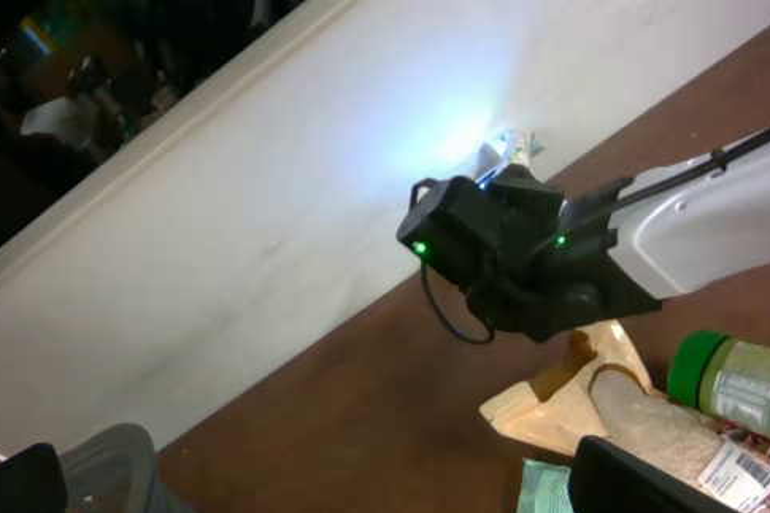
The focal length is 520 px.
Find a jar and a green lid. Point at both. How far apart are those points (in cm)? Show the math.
Jar: pixel (751, 383), depth: about 37.4 cm
Green lid: pixel (702, 342), depth: about 41.2 cm
Difference in the image plane: about 2.7 cm
Depth difference = 41.2 - 37.4 = 3.8 cm
Straight-line distance = sqrt(difference in the image plane^2 + depth difference^2) = sqrt(2.7^2 + 3.8^2) = 4.7 cm
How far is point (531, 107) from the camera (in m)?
0.697
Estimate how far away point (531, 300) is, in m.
0.360
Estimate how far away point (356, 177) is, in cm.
69.1
